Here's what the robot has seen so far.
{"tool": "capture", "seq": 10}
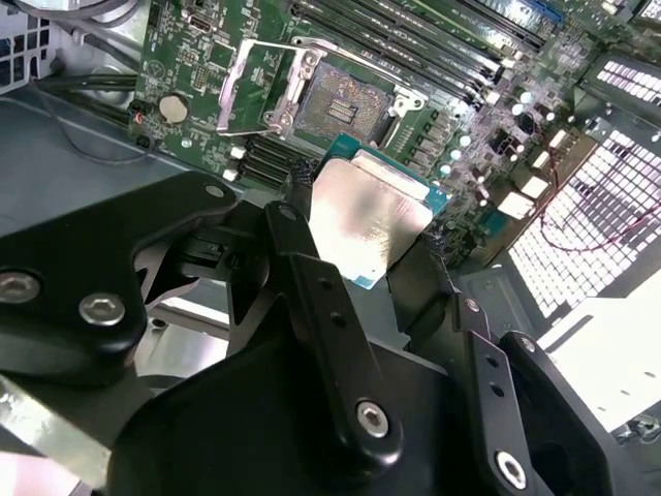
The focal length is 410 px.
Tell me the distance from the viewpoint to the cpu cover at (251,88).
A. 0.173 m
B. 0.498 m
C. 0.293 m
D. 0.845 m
C
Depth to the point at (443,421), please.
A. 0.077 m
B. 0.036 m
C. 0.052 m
A
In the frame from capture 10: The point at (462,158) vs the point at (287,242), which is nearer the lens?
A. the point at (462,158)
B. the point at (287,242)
B
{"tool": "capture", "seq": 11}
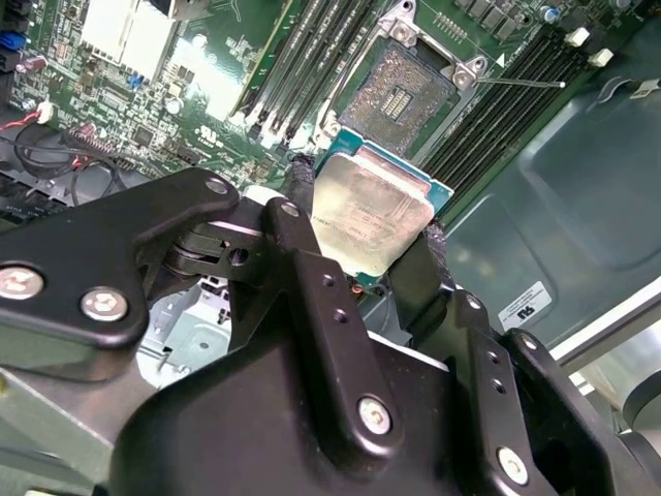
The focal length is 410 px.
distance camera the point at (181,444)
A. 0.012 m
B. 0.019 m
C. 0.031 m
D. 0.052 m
D
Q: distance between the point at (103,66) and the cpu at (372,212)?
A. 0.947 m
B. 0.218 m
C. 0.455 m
B
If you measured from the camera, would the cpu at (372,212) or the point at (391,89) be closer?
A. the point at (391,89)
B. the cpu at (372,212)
B
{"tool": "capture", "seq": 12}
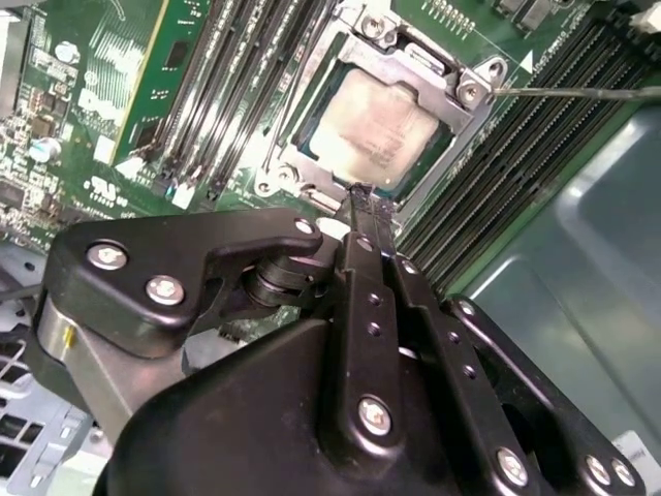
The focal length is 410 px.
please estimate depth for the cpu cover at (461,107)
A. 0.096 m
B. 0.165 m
B
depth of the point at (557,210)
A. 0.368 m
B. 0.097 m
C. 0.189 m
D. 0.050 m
C
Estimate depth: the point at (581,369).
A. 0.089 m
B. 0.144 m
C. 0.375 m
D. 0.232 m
B
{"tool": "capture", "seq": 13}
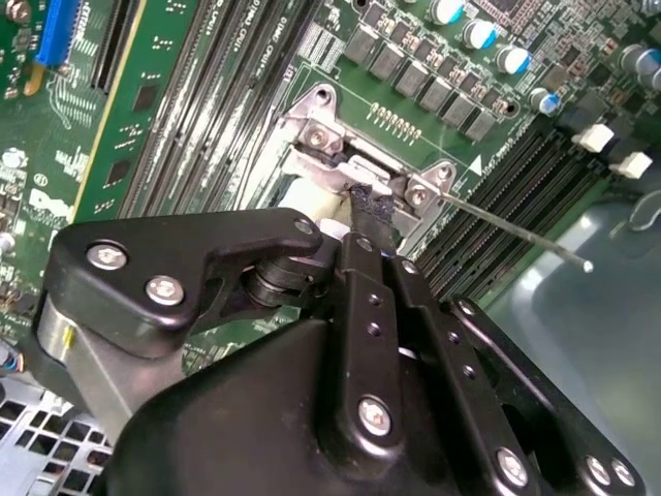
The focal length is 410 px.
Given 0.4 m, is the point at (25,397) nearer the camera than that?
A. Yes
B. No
A
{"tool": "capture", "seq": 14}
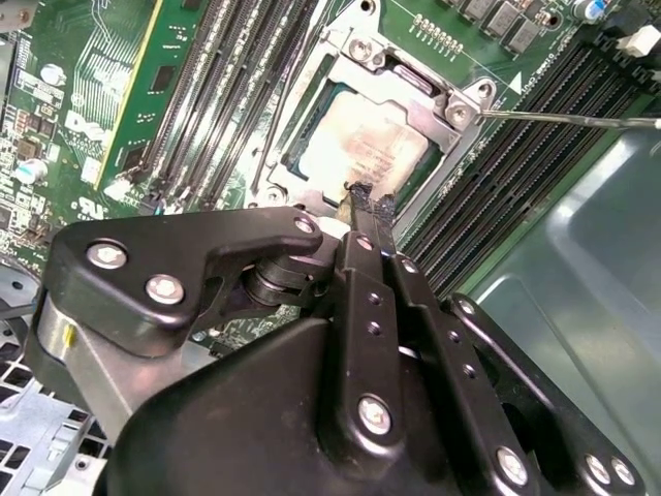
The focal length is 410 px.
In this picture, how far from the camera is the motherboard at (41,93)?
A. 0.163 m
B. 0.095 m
A
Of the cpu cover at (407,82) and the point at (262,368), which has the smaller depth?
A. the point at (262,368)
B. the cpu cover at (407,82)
A
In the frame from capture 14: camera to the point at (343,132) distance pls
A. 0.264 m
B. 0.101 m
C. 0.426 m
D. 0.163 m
D
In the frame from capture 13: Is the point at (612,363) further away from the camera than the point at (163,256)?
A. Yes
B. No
A
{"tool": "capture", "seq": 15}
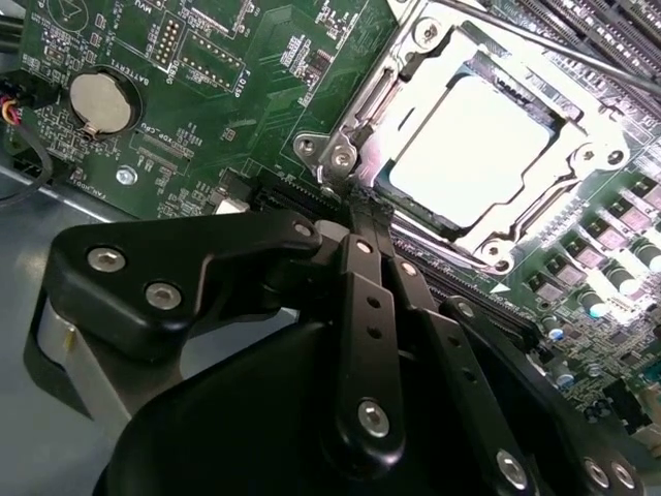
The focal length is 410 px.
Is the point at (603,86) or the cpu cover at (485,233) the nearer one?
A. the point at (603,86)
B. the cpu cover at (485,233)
A
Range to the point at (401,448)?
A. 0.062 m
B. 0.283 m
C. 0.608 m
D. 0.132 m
A
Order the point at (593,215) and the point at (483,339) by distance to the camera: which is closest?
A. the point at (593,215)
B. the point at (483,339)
B
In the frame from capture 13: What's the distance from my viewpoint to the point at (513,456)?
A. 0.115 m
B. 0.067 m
B
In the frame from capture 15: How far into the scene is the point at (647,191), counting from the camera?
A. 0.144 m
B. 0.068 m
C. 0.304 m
A
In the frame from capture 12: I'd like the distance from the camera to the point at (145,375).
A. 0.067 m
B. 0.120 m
A
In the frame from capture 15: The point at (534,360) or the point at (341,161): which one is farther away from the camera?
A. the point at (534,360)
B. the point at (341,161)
A
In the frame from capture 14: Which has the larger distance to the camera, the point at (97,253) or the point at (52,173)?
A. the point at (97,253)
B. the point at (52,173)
B
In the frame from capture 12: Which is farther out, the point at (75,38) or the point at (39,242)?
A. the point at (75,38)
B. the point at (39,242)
B
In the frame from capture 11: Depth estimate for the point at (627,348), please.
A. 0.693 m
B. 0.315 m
B
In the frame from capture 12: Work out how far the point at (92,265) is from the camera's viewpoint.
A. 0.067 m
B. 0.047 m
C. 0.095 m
A
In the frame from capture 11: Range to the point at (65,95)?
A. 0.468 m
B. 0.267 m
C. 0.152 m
B
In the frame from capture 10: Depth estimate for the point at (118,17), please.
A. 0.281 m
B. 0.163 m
A
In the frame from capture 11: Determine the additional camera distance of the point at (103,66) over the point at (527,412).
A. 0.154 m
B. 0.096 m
A
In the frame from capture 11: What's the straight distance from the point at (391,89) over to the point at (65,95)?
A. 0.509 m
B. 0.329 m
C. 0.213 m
C
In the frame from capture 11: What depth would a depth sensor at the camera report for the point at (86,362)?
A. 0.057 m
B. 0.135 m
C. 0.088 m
A
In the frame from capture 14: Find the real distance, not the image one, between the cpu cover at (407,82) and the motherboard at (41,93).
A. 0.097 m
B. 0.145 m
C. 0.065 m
B
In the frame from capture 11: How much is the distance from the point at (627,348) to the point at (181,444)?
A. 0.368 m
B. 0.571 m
A
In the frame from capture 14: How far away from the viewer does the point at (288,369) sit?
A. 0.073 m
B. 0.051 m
A
